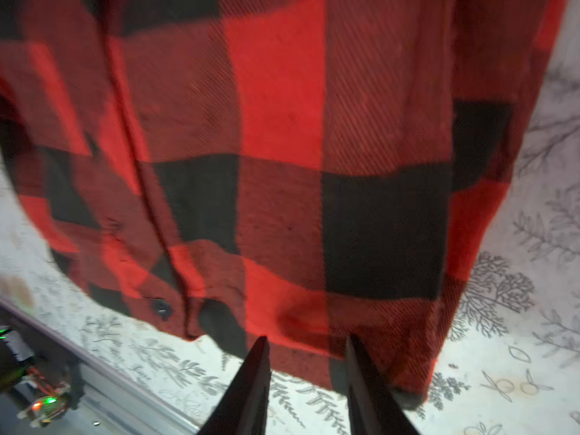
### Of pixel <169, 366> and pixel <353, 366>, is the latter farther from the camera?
no

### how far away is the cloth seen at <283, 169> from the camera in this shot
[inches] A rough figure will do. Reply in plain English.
It's roughly 3 in from the lens.

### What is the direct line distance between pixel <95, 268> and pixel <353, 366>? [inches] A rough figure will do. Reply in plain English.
They're about 6 in apart.

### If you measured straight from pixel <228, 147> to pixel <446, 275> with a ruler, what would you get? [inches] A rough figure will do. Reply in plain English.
My estimate is 4 in.

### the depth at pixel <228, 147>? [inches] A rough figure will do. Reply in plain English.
Pixel <228, 147> sits about 3 in away.

